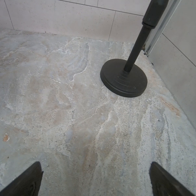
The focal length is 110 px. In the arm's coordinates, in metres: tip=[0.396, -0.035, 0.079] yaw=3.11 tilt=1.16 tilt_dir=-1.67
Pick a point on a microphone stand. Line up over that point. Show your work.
Microphone stand: pixel (124, 79)
Going straight down, the gripper lands at: (86, 179)
Gap right in the image ≈ 0.072 m
Gap up in the image ≈ 0.172 m
Image right, in the arm's axes = (cos(yaw), sin(yaw)) = (cos(3.11), sin(3.11)) = (-1.000, 0.032)
Image up, in the arm's axes = (-sin(yaw), cos(yaw)) = (-0.032, -1.000)
Move = gap right · image right + gap up · image up = 0.072 · (-1.000, 0.032) + 0.172 · (-0.032, -1.000) = (-0.078, -0.170) m
Target = tip + move = (0.396, -0.035) + (-0.078, -0.170) = (0.318, -0.205) m
Distance to move = √((-0.078)² + (-0.170)²) = 0.187 m
Lined up to begin with (within 0.02 m)? 0.187 ≥ 0.02, so no
